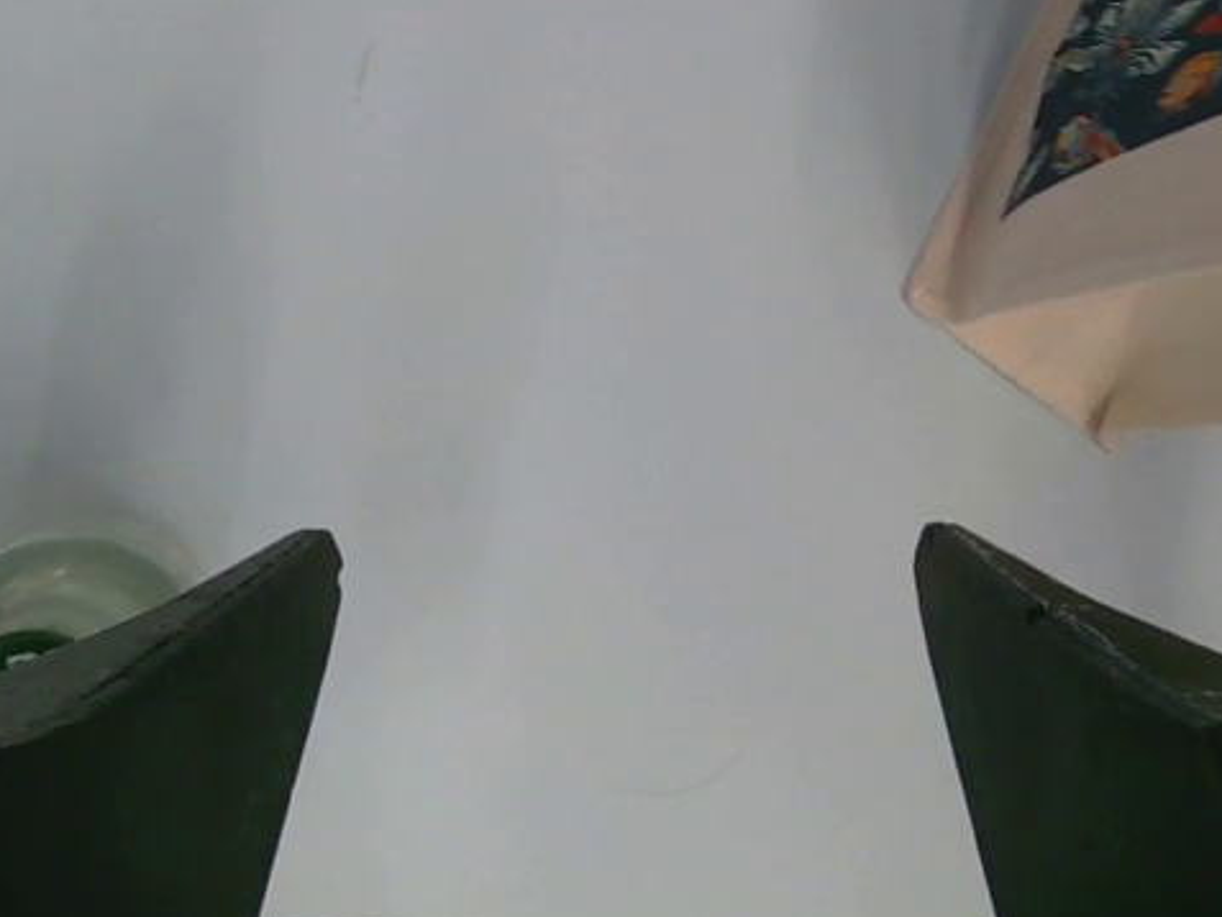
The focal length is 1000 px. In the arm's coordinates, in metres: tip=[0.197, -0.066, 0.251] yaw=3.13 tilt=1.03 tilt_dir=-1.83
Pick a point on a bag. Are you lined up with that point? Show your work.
Bag: pixel (1195, 226)
Spot straight below the gripper: (391, 538)
Offset right in the picture: about 0.258 m
Offset up in the picture: about 0.107 m
Picture right, in the arm's axes = (cos(yaw), sin(yaw)) = (cos(3.13), sin(3.13)) = (-1.000, 0.012)
Picture up, in the arm's axes = (-sin(yaw), cos(yaw)) = (-0.012, -1.000)
Move = offset right * picture right + offset up * picture up = 0.258 * (-1.000, 0.012) + 0.107 * (-0.012, -1.000) = (-0.259, -0.104) m
Goal = tip + move = (0.197, -0.066) + (-0.259, -0.104) = (-0.062, -0.170) m
Length of the move = sqrt((-0.259)^2 + (-0.104)^2) = 0.279 m
Lined up (within 0.02 m)? 0.279 >= 0.02, so no
